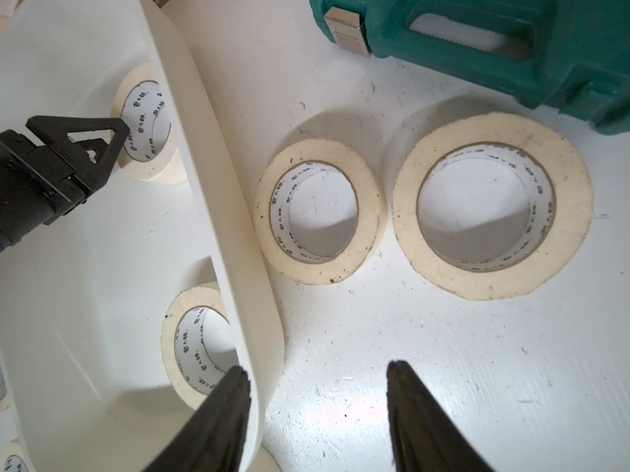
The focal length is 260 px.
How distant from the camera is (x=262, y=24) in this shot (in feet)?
0.89

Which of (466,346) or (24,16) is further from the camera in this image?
(24,16)

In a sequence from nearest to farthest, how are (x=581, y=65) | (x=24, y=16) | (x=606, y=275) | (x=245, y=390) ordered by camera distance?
1. (x=245, y=390)
2. (x=581, y=65)
3. (x=606, y=275)
4. (x=24, y=16)

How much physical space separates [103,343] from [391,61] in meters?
0.47

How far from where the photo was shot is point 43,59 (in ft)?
1.02

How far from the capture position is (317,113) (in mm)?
252

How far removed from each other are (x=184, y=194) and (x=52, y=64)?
22.7cm

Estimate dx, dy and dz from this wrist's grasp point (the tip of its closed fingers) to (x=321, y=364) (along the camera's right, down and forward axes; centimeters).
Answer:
(0.7, 6.6, 16.2)

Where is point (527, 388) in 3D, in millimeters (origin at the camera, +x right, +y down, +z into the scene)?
(160, 108, 204)

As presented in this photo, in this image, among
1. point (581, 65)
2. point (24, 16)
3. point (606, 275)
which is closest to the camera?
point (581, 65)

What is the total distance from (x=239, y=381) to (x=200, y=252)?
0.24 metres

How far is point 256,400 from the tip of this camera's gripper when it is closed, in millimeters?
105

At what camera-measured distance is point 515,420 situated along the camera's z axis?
207 millimetres

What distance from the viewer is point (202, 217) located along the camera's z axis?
186mm

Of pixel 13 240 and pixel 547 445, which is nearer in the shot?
pixel 547 445

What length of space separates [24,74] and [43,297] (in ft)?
0.86

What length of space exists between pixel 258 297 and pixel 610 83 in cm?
25.5

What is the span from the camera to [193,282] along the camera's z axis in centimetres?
30.8

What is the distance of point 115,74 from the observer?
1.103ft

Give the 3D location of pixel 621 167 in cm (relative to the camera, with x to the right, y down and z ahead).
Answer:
(20.9, -4.3, 18.2)

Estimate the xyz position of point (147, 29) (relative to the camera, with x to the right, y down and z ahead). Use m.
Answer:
(-0.130, -0.150, 0.201)

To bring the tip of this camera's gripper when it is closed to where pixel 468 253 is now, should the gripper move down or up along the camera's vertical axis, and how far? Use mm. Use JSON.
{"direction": "up", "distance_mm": 36}

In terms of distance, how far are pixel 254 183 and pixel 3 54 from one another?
332 mm

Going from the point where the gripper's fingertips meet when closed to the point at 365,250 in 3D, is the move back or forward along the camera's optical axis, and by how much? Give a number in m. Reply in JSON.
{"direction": "forward", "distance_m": 0.108}

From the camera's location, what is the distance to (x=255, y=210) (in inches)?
9.36

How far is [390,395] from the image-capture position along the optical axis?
0.301 ft
